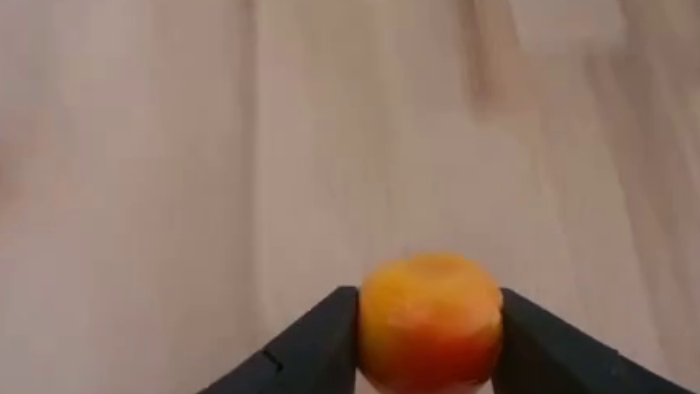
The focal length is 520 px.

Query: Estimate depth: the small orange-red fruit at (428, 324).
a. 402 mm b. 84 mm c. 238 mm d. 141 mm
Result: b
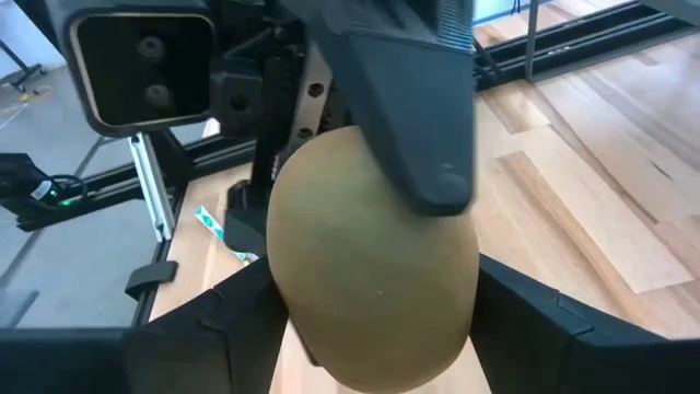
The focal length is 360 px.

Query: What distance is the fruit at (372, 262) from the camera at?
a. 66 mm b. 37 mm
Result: a
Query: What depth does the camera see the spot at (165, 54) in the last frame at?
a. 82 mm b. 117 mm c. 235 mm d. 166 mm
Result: b
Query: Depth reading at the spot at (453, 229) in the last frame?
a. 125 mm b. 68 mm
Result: b
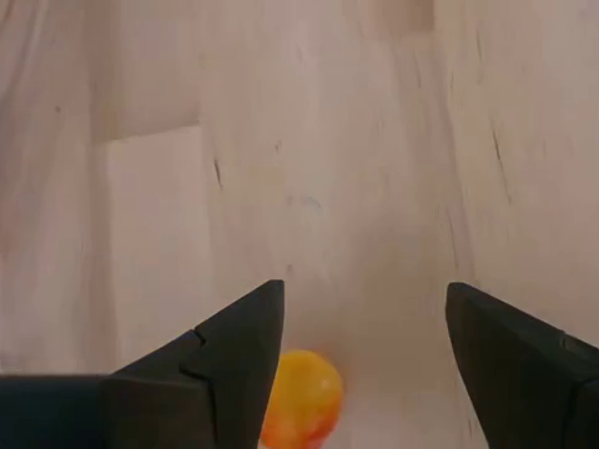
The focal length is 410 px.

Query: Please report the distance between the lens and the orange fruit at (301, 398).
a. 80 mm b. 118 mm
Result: b
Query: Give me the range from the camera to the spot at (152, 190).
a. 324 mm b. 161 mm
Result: b
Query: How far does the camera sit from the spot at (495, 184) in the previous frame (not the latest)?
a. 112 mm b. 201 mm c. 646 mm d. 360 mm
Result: d
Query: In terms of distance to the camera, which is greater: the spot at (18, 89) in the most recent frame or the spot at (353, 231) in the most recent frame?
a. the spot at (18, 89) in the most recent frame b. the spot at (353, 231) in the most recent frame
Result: a
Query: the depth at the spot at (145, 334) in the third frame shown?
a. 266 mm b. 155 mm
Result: b
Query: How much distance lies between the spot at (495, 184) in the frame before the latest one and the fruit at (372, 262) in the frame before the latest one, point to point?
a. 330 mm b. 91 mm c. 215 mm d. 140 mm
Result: a
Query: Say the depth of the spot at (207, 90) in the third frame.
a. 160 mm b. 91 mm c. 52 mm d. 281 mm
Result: a
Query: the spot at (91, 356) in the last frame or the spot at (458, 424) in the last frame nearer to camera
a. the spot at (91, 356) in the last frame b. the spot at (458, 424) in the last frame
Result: b
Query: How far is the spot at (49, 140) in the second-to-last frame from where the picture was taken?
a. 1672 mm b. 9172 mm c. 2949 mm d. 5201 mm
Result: c
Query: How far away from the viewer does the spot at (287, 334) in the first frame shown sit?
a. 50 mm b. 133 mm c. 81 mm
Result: c
